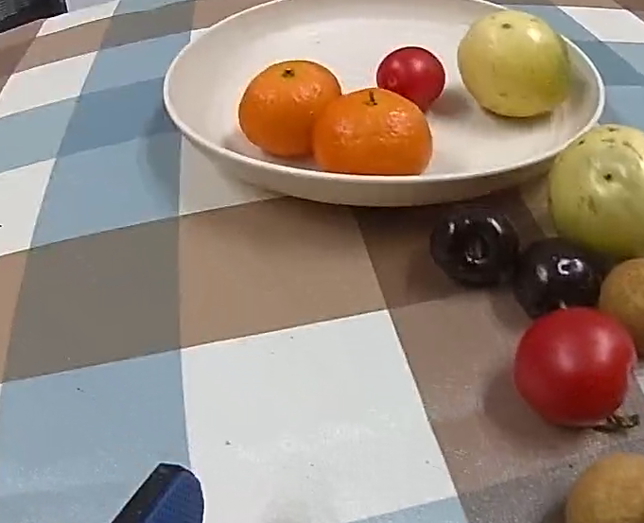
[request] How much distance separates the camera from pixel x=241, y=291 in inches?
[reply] 7.5 inches
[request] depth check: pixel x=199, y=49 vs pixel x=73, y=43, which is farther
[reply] pixel x=73, y=43
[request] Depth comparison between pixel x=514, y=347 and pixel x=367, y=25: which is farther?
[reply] pixel x=367, y=25
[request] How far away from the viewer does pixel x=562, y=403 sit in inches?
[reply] 5.2 inches
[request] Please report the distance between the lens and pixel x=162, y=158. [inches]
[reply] 9.9 inches
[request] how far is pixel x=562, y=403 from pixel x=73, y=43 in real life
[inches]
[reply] 15.3 inches
